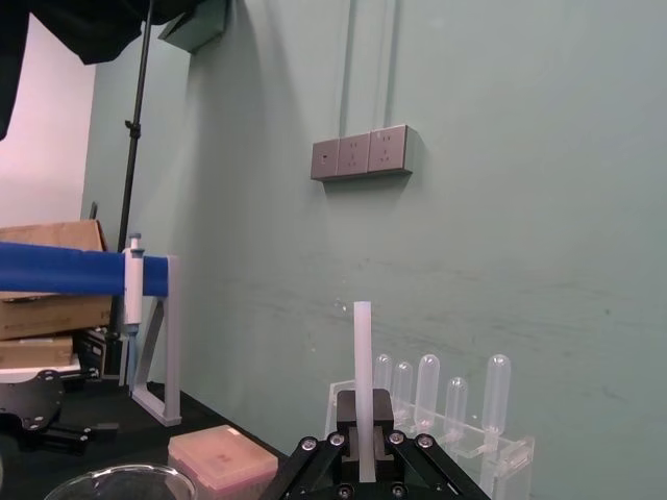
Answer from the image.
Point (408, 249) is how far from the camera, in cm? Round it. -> About 81 centimeters.
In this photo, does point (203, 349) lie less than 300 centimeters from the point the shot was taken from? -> Yes.
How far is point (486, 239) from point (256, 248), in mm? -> About 668 millimeters.
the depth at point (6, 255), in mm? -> About 540 millimeters.
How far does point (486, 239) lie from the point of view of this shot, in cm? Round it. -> About 70 centimeters.
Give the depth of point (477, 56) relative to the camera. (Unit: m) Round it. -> About 0.74 meters.
